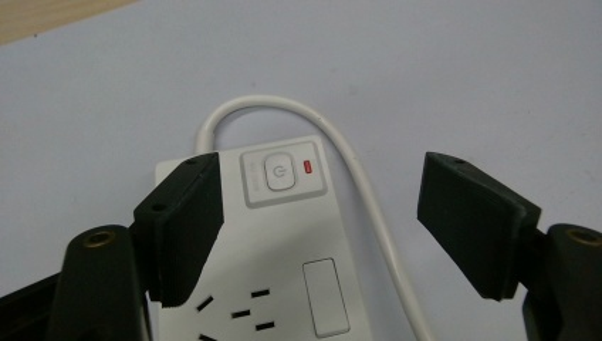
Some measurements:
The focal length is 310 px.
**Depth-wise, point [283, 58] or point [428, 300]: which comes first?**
point [428, 300]

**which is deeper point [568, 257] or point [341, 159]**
point [341, 159]

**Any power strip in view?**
yes

